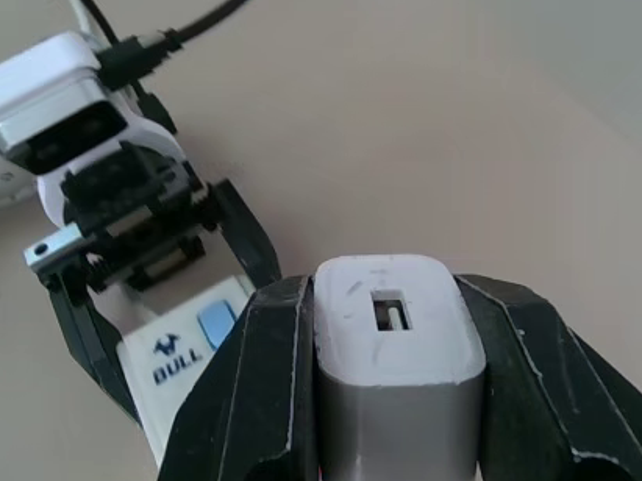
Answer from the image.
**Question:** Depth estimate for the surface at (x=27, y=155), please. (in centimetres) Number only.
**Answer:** 22.4

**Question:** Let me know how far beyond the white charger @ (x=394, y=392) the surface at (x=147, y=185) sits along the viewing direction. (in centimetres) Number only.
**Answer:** 17.6

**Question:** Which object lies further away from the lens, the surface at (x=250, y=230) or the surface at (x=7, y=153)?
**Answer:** surface at (x=250, y=230)

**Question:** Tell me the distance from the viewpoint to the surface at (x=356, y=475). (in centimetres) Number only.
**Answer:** 8.1

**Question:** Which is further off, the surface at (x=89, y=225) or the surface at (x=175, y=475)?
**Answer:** surface at (x=89, y=225)

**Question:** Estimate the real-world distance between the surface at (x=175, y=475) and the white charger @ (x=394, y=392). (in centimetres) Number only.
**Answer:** 2.8

